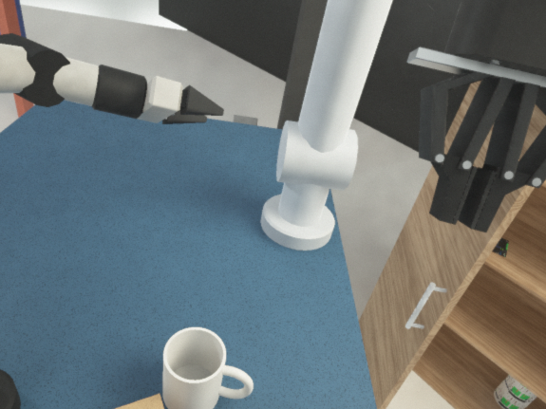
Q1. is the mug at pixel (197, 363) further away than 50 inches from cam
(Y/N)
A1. N

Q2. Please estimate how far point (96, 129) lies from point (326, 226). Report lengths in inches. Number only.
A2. 23.9

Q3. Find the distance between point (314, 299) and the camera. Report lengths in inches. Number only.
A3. 25.1

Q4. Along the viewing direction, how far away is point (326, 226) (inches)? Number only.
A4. 29.1

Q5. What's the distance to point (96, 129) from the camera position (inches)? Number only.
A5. 37.4

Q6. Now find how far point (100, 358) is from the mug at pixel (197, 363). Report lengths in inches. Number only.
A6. 4.8

